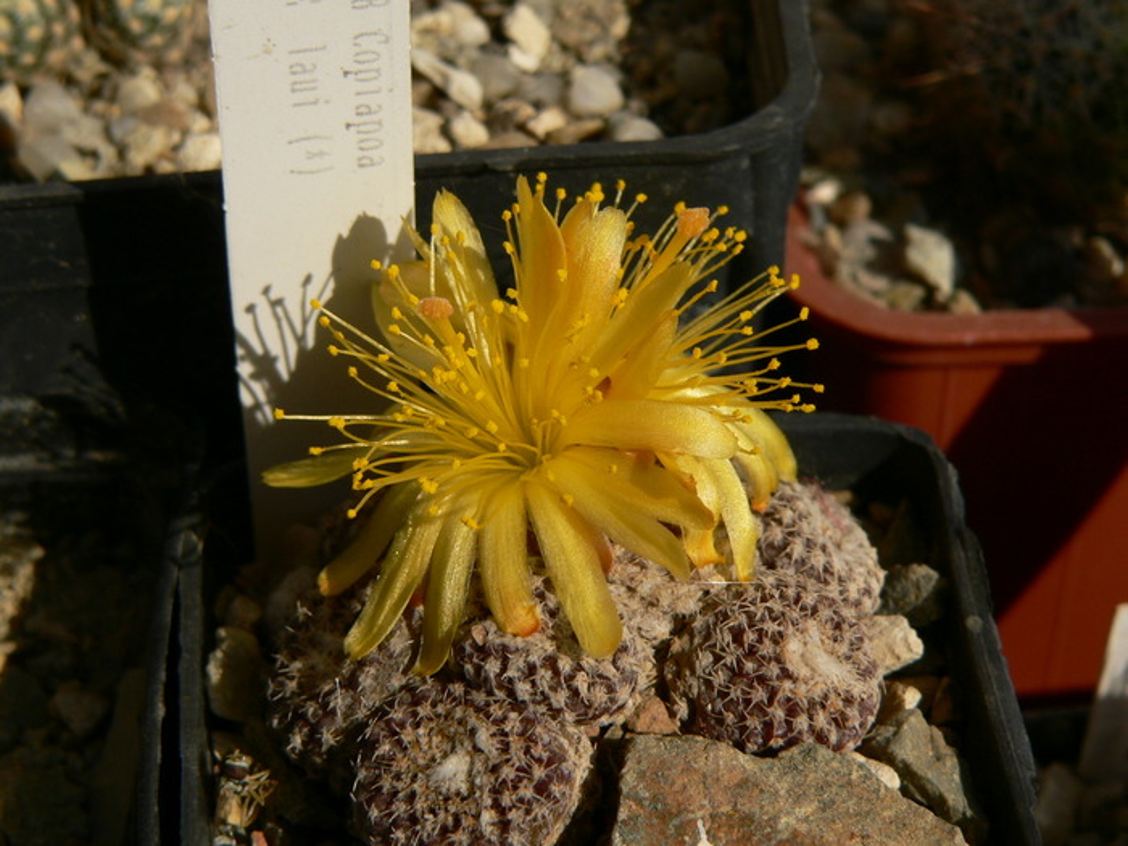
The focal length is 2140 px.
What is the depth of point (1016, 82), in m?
0.20
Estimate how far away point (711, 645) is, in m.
0.14
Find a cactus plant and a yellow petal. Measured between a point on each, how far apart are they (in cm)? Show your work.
Cactus plant: pixel (774, 667), depth ~ 14.0 cm
Yellow petal: pixel (574, 571), depth ~ 13.6 cm
Gap in the image plane ~ 1.5 cm
Depth gap = 14.0 - 13.6 = 0.4 cm
Distance = sqrt(gap in the image plane**2 + depth gap**2) = sqrt(1.5**2 + 0.4**2) = 1.6 cm
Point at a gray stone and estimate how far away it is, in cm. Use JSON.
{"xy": [924, 767], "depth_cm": 14.4}
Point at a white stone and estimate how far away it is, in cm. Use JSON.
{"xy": [930, 258], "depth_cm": 19.5}
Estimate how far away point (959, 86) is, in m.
0.20
